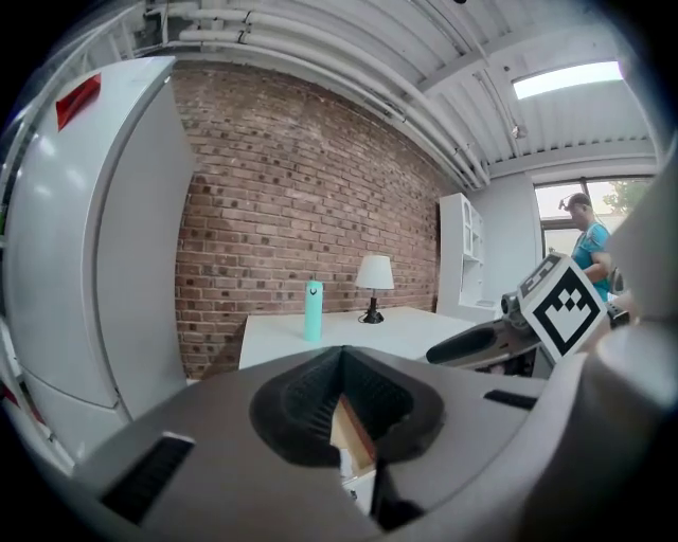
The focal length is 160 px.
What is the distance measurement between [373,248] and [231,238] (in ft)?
2.925

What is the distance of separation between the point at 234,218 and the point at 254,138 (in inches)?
19.42

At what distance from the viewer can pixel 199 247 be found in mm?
608

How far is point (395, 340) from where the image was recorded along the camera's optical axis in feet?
1.988

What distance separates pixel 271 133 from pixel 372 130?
2.872ft

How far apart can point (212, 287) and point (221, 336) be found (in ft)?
0.828

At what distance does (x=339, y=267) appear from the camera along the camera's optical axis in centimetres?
99.9

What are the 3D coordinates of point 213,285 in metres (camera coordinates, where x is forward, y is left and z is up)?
(0.650, 0.613, -0.068)

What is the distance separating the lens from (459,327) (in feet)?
2.465

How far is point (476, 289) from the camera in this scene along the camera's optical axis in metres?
1.746

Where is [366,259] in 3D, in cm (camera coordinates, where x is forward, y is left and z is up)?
(81.7, -12.9, 5.9)

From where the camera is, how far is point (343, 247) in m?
1.011

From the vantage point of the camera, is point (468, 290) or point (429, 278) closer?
point (429, 278)

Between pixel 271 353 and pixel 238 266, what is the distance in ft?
1.593

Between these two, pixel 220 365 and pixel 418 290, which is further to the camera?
pixel 418 290

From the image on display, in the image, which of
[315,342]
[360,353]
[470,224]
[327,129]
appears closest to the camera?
[360,353]

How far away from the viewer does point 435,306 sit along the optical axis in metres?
1.655

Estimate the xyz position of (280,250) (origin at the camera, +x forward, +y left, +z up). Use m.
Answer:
(0.812, 0.322, 0.111)

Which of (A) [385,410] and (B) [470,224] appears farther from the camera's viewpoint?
(B) [470,224]

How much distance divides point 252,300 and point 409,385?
2.772 feet

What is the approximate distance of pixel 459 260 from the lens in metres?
1.365

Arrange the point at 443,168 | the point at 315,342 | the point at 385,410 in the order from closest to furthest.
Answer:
the point at 385,410 → the point at 315,342 → the point at 443,168

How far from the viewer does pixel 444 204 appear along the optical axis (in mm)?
1493
